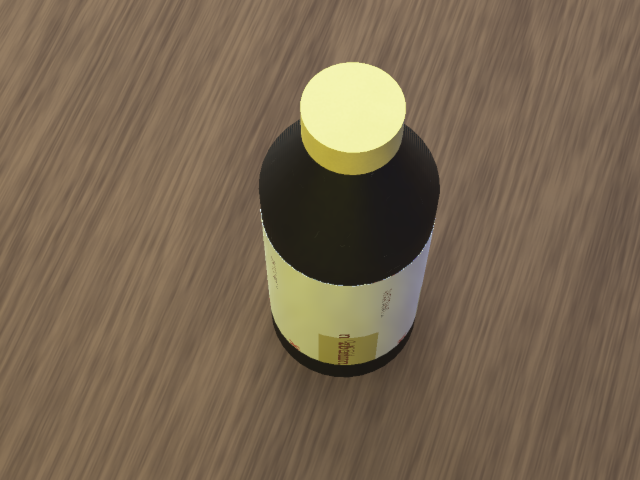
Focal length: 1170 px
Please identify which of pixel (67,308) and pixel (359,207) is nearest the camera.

Pixel (359,207)

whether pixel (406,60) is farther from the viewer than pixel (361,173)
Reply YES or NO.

YES

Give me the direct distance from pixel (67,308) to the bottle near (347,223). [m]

0.165 m

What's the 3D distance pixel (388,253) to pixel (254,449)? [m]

0.123 m

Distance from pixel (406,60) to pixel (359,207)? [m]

0.189 m

